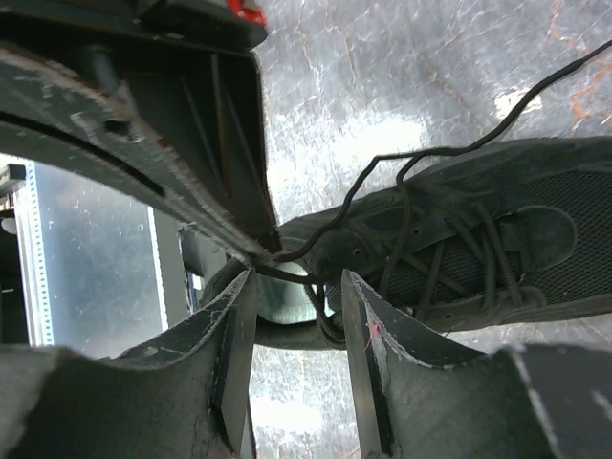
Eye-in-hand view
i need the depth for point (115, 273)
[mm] It's about 514 millimeters away.
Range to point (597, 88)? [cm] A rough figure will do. It's roughly 21 centimeters from the lens.
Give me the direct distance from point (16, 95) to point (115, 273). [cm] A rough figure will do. That's roughly 48 centimeters.
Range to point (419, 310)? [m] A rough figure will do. Approximately 0.17 meters.
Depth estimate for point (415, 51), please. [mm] Around 262 millimeters.
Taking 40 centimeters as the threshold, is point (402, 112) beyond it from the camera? no
